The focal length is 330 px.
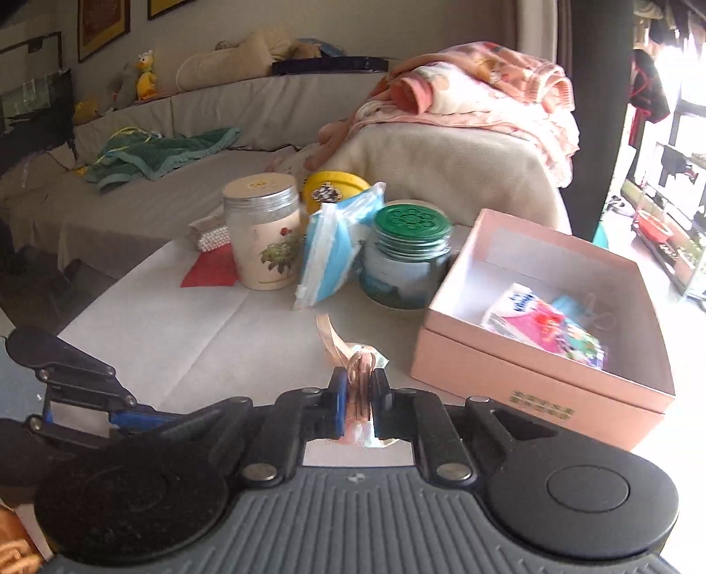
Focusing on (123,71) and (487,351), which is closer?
(487,351)

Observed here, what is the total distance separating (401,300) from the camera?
0.886ft

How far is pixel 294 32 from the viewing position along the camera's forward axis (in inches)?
38.62

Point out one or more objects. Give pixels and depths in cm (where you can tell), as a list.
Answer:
- blue pouch (333, 251): 27.0 cm
- peach ribbon bow (348, 353)
- pale canister (264, 238): 28.6 cm
- open pink box (542, 379): 17.9 cm
- green-lidded jar (407, 261): 25.5 cm
- tissue pack (542, 326): 23.4 cm

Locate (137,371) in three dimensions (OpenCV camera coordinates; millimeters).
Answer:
(-190, 64, 236)

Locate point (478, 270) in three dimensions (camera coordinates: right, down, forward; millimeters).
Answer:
(134, -31, 346)

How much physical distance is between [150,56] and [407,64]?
1654 millimetres

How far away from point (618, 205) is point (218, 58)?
3.056 metres

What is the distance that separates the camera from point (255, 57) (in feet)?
2.893

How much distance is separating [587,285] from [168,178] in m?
1.064

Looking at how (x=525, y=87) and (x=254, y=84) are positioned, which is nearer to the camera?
(x=525, y=87)

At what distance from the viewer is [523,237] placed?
321mm

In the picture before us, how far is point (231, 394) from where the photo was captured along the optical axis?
22.6 cm

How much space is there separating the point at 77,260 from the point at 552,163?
1.367m

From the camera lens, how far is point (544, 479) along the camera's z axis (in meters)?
0.048

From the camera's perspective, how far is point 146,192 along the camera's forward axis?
2.588ft

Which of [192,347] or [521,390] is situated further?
[192,347]

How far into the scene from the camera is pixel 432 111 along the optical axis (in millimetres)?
368
